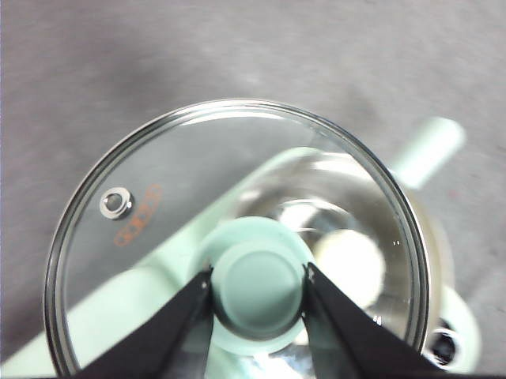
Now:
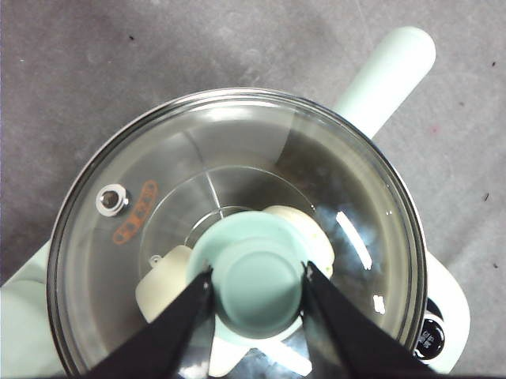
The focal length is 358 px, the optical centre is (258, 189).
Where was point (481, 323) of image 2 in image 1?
[487, 356]
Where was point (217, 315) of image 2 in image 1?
moved
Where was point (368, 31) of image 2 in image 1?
[404, 115]
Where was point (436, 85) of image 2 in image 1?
[455, 160]
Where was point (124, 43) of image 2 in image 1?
hidden
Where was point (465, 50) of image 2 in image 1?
[479, 136]
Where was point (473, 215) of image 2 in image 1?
[483, 265]
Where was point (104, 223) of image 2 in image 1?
moved
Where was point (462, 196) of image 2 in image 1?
[474, 249]
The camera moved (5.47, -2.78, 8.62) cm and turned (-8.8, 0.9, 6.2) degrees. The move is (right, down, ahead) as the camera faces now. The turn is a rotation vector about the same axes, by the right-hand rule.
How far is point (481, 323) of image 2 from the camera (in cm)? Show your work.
In image 1: (487, 356)
Lens distortion: small
Corrected for the turn = (487, 356) rotated by (8.8, -0.9, -6.2) degrees = (481, 269)
Shift in y = 269 - 323 = -54 px
Pixels from centre = 269 - 189 = 80 px
Depth = (focal length * move down - pixels from centre * move ahead) / shift = (358 * (-2.78) - 80 * 8.62) / (-54) = (-995.24 - 689.6) / (-54) = -1684.84 / (-54) = 31.2 cm
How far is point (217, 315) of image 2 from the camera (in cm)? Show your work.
In image 1: it moved, so can't triangulate
Estimated depth ~ 11.0 cm
